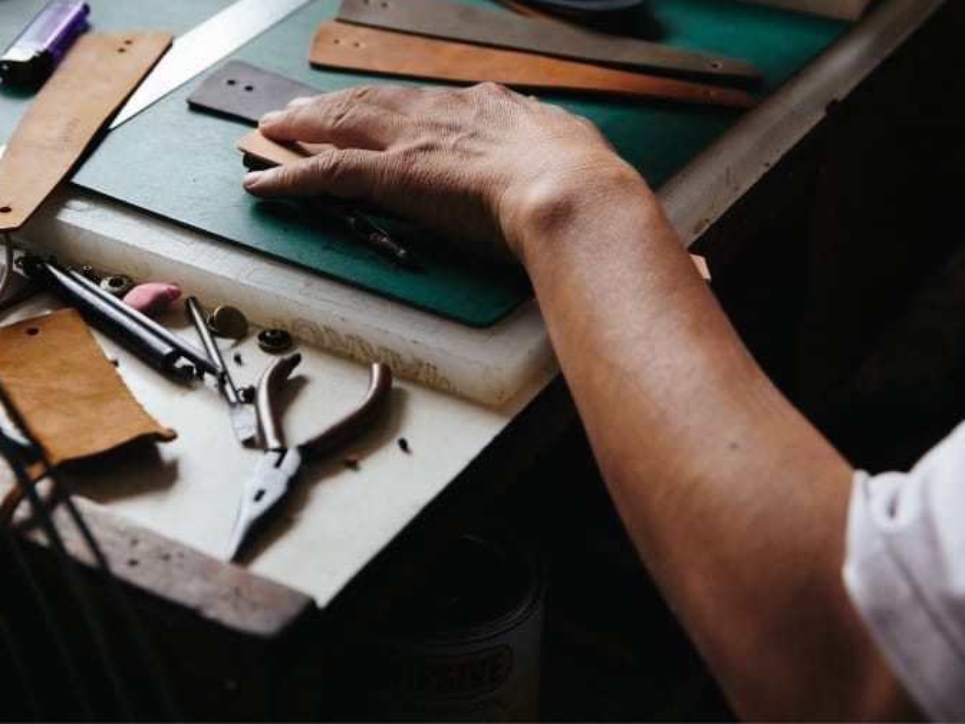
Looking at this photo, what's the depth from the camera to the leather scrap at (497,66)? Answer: 125.3 centimetres.
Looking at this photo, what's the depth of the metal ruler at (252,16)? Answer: 131.8 centimetres.
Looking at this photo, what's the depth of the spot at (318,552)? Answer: 98.1 centimetres.
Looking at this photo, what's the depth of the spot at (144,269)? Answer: 113.1 centimetres.
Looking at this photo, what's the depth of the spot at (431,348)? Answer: 106.3 centimetres.
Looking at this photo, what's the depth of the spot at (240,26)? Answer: 130.7 centimetres.
